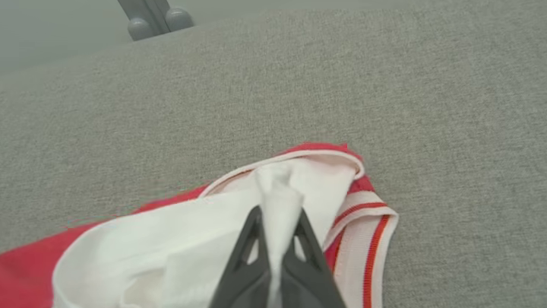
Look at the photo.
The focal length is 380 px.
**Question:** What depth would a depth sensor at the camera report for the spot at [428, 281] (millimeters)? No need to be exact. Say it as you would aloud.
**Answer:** One hundred sixty-two millimetres

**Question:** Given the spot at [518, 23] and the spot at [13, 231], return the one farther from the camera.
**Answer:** The spot at [518, 23]

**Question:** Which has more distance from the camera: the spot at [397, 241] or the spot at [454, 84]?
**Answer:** The spot at [454, 84]

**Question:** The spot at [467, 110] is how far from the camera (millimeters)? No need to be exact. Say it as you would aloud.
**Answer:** Two hundred fifteen millimetres

